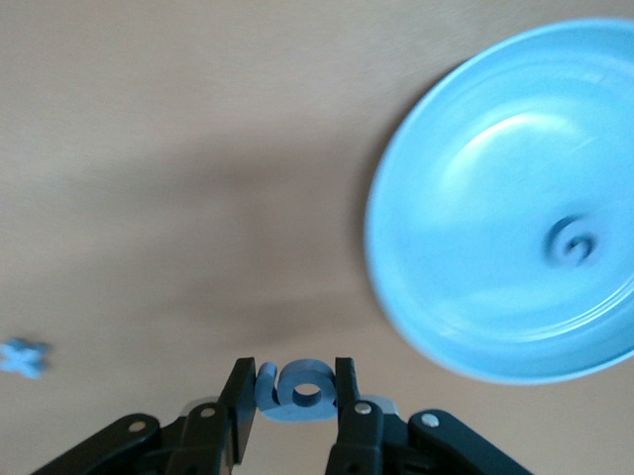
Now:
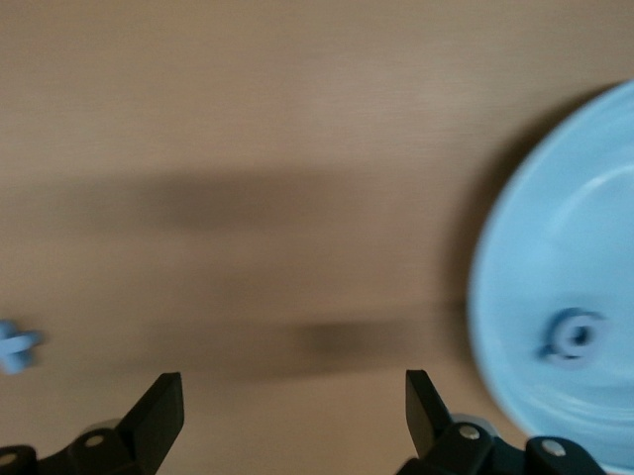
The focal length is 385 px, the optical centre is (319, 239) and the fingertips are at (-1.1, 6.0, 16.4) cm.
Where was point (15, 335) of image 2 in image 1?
[27, 350]
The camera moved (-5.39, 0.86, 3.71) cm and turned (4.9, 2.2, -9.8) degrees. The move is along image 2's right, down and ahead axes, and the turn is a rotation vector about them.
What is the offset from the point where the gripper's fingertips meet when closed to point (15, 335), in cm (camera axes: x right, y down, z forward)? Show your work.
Match in image 1: (27, 350)
Lens distortion: small
Without the rotation = (27, 350) rotated by (-4.9, -2.2, 9.8) degrees = (-23, 334)
Disparity in x = -23 − 15 = -38 px
Pixels from centre = -23 − 319 = -342 px
Depth = (focal length × move right − pixels from centre × move ahead) ÷ disparity = (385 × (-5.39) − (-342) × 3.71) ÷ (-38) = (-2075.15 − (-1268.82)) ÷ (-38) = -806.33 ÷ (-38) = 21.2 cm
Right of the camera ≈ -16.9 cm
Down from the camera ≈ 5.4 cm
Offset = (right, down, depth) − fingertips = (-16.9, 5.4, 21.2) − (-1.1, 6.0, 16.4) = (-15.8, -0.6, 4.8) cm
Between the fingers? no
